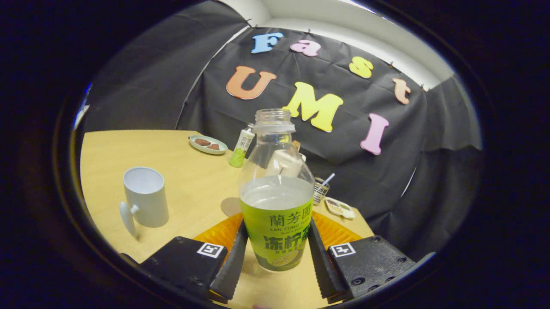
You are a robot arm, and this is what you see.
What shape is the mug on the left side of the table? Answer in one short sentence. The mug is shaped like a cylinder with a handle on its side.
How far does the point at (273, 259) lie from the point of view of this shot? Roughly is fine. 0.10 m
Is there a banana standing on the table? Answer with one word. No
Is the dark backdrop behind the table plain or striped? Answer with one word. Plain
